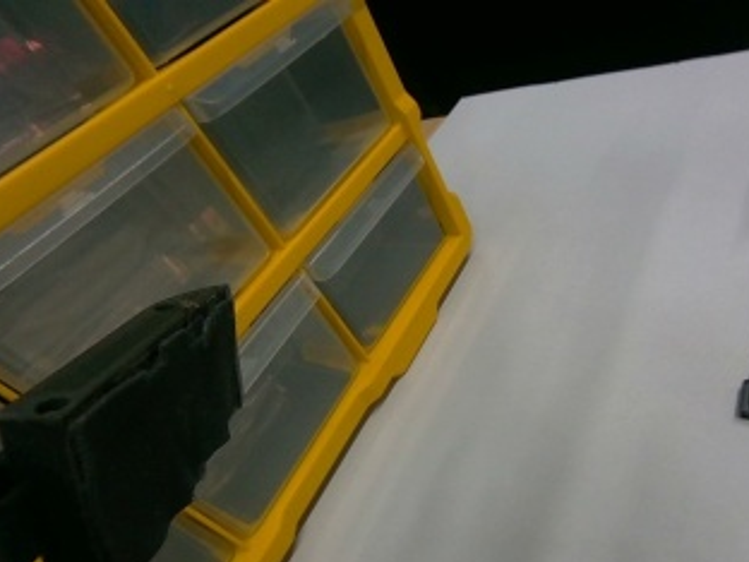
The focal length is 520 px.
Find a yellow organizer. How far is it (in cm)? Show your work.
Pixel: (246, 176)
Edges: (38, 150), (394, 377)
Apparent size = √((394 − 38)² + (377 − 150)²) = 422 px
Actual size ≈ 21.3 cm
Depth = focal length × actual size ÷ apparent size = 520 × 21.3 ÷ 422 = 26.2 cm
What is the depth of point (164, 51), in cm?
21.8
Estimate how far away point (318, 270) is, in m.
0.282
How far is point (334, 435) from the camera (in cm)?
30.1
